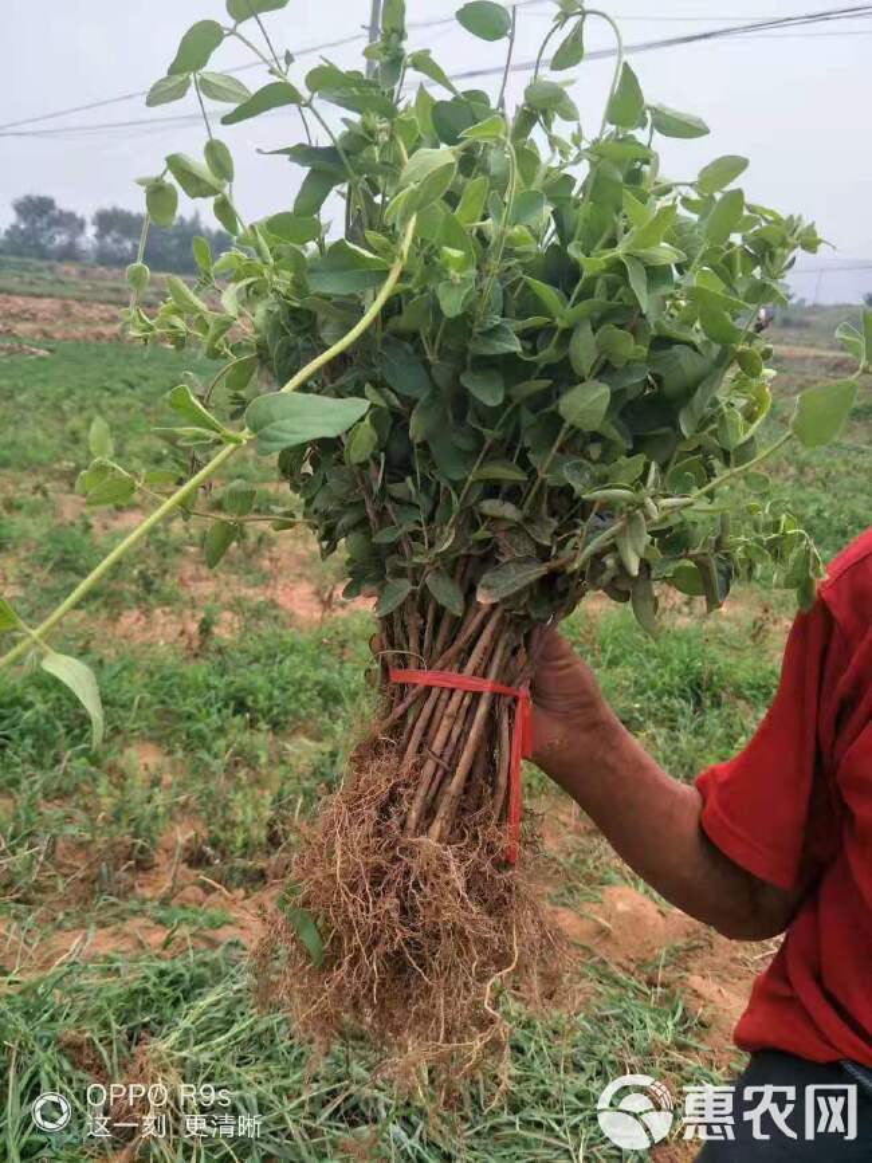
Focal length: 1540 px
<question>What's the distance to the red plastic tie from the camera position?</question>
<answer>About 99.5 centimeters.</answer>
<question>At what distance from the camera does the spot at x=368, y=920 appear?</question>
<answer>About 97.4 centimeters.</answer>
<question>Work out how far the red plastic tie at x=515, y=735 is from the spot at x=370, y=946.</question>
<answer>About 16.4 centimeters.</answer>
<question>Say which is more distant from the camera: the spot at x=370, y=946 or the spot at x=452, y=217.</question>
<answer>The spot at x=370, y=946.</answer>
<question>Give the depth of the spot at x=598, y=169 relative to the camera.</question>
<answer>About 89.8 centimeters.</answer>
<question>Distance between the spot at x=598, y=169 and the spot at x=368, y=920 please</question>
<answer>About 48.1 centimeters.</answer>
